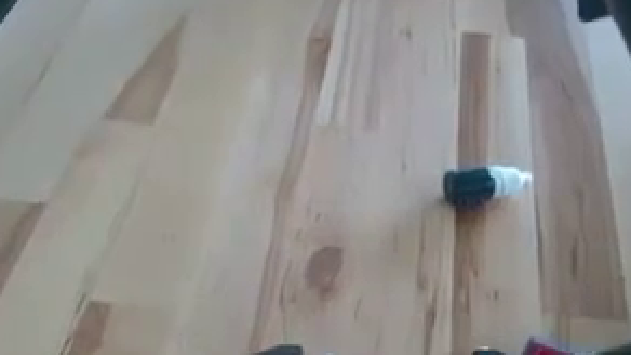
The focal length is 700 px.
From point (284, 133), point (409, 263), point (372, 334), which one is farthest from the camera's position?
point (284, 133)

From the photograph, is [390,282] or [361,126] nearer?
[390,282]

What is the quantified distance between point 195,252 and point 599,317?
205 millimetres

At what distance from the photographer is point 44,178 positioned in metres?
0.393

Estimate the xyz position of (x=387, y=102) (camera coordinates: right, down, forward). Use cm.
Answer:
(4.6, -4.6, 44.6)

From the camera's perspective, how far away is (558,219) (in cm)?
38.1

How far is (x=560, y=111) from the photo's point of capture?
44.4 cm

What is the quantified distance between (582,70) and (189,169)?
26.9 cm

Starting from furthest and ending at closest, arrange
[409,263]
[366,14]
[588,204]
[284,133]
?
[366,14]
[284,133]
[588,204]
[409,263]

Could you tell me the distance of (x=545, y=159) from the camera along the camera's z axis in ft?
1.359

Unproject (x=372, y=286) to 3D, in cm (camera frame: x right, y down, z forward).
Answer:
(2.9, 5.5, 34.7)

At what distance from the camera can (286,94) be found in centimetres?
44.9

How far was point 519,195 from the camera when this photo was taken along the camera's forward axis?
39.4 centimetres

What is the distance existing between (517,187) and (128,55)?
262 mm

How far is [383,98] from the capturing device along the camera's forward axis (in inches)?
17.69

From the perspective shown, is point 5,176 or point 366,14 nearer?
point 5,176

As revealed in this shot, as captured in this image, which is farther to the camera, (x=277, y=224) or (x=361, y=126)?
(x=361, y=126)

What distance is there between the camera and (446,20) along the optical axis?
51.0 centimetres

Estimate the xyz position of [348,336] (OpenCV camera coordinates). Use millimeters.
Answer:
(16, 75, 326)

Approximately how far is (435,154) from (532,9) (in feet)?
0.575

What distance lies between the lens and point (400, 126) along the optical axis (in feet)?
1.412

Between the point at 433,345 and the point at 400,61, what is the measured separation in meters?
0.216

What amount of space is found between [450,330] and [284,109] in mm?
178
